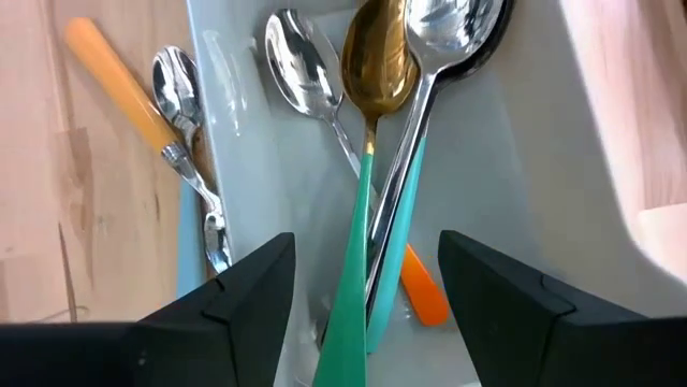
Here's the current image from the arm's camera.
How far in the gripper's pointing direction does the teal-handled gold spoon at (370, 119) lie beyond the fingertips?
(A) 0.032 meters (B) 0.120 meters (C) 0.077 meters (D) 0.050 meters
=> C
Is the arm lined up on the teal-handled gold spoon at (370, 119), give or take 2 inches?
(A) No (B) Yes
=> B
